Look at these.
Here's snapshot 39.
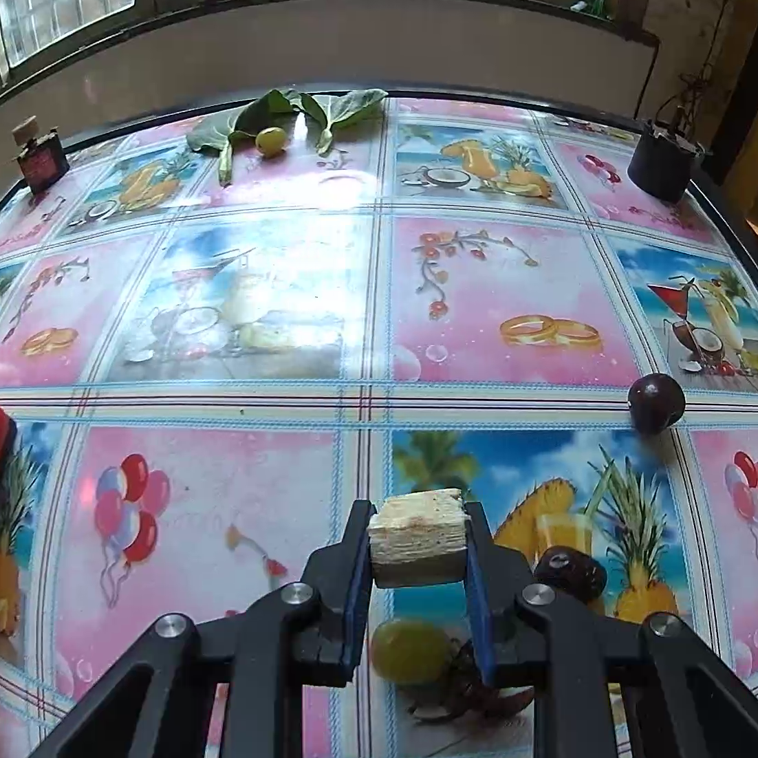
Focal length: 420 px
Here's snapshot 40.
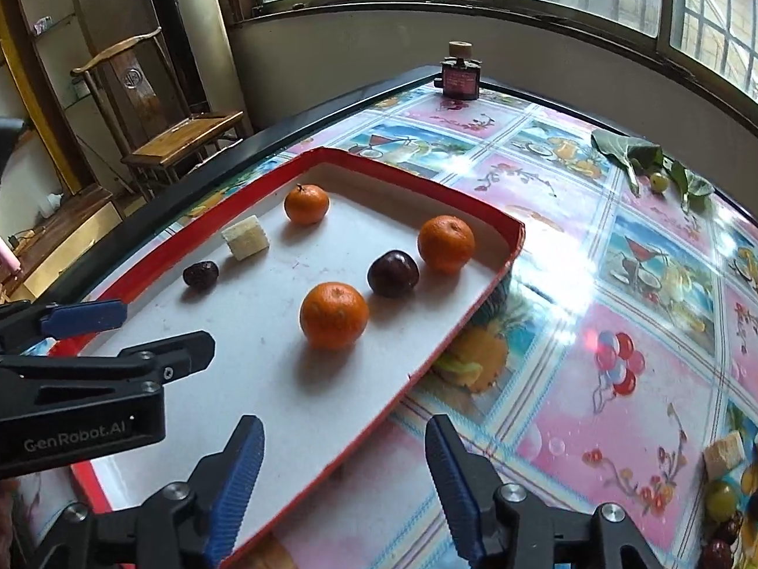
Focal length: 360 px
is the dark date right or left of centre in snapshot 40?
left
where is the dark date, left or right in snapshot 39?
right
